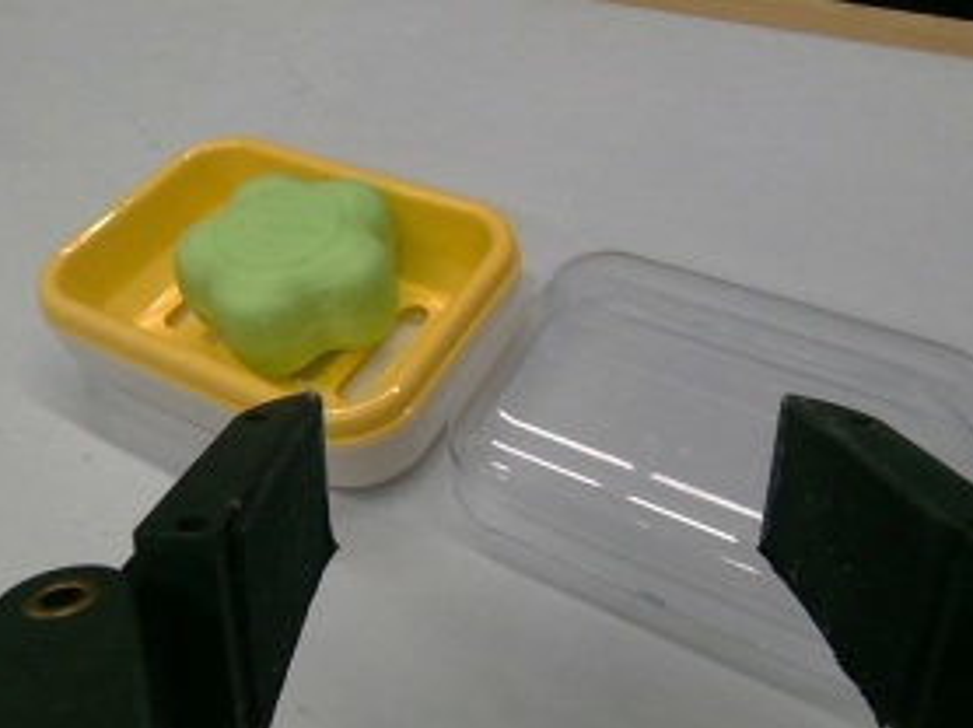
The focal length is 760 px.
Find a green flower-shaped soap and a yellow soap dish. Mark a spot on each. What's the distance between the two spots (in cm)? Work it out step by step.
Green flower-shaped soap: at (285, 264), depth ≈ 20.4 cm
Yellow soap dish: at (393, 386), depth ≈ 19.1 cm
Offset in the image plane ≈ 4.5 cm
Depth offset = 20.4 - 19.1 = 1.3 cm
Total distance = √(offset in the image plane² + depth offset²) = √(4.5² + 1.3²) = 4.7 cm
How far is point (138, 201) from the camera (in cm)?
24.6
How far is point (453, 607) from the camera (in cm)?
19.2
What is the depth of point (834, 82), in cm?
31.6
